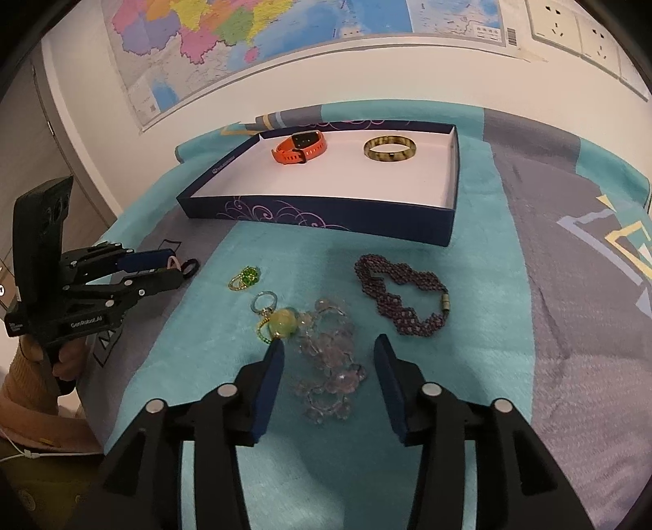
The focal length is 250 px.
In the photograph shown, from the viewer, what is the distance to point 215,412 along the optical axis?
0.197 feet

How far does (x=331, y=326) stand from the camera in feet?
0.463

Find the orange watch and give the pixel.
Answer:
(300, 148)

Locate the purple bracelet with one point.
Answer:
[401, 300]

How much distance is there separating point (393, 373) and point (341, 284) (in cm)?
8.0

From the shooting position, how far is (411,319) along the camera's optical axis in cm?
13.0

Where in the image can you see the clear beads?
[330,367]

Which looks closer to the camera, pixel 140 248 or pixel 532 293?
pixel 532 293

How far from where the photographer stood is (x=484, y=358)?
106 mm

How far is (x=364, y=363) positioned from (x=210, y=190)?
286 millimetres

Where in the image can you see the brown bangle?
[390,148]

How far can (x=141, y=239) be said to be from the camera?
286 mm

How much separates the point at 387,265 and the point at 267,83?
16.60 inches

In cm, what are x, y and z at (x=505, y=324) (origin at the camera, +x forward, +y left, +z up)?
(11.3, -10.0, -2.4)

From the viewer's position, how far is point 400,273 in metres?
0.150

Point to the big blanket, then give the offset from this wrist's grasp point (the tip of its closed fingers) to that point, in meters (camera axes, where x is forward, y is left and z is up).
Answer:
(509, 285), offset (-0.003, -0.114, 0.034)

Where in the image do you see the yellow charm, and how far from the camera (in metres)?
(281, 322), 0.140 metres

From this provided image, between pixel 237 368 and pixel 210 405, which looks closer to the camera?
pixel 210 405

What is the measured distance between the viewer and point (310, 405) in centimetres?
11.5

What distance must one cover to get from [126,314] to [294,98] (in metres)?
0.417

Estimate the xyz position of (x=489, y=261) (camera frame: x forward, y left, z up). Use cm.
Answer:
(14.2, -10.8, 1.4)

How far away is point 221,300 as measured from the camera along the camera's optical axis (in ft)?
0.571

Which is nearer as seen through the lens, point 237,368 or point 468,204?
point 237,368
